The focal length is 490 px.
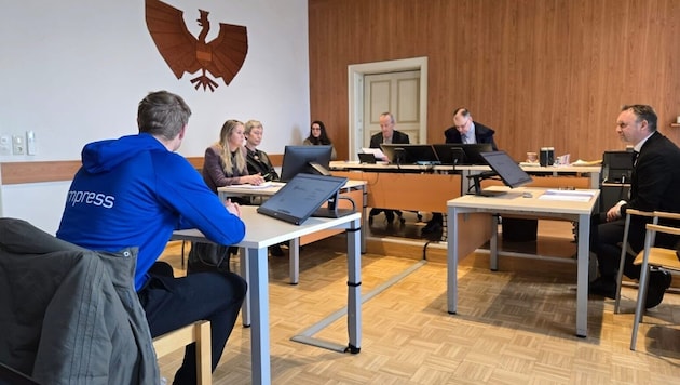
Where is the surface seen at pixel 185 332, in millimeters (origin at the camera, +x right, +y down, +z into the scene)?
(-452, 408, 1441)

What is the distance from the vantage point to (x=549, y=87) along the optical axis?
220 inches

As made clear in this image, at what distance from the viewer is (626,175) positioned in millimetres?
4508

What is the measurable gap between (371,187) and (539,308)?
1.79 m

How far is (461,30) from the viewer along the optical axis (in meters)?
5.98

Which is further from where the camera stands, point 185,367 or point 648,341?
point 648,341

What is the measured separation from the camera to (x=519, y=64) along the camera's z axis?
571 centimetres

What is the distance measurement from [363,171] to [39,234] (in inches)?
136

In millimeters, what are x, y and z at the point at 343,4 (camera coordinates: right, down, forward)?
(52, -2558, 6742)

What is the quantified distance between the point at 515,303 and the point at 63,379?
8.65 ft

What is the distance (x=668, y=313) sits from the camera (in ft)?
9.29

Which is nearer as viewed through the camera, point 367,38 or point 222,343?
point 222,343

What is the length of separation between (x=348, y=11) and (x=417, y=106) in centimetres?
162

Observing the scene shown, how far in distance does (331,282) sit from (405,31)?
4023 mm

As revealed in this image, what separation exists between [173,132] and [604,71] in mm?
5141

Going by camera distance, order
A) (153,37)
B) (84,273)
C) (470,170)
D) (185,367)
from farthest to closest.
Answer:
(153,37)
(470,170)
(185,367)
(84,273)

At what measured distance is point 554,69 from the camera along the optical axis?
219 inches

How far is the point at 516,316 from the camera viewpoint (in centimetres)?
281

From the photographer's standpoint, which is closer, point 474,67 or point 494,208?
point 494,208

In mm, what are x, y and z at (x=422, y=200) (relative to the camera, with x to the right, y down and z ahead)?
(678, 66, 4051)

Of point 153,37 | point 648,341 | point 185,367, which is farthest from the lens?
point 153,37

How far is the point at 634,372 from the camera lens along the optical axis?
212cm

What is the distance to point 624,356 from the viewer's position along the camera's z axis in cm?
228
